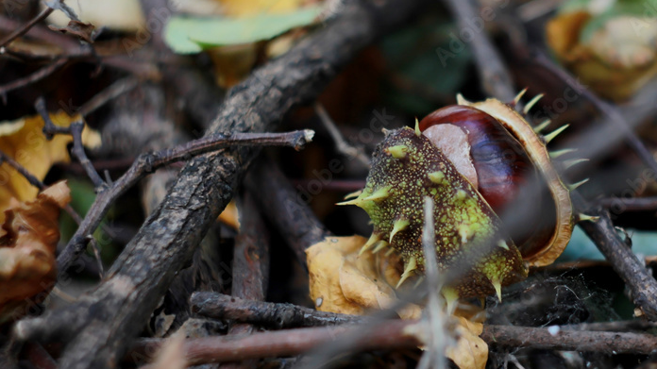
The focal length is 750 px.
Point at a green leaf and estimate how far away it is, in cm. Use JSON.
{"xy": [232, 28], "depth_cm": 23.9}
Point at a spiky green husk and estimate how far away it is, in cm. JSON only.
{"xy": [451, 209], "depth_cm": 18.1}
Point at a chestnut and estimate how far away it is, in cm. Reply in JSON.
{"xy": [468, 192], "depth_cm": 18.2}
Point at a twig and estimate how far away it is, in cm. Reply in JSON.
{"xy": [488, 333], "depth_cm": 18.2}
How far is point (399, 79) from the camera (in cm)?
29.0
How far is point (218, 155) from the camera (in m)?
0.195
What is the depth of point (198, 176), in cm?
18.8
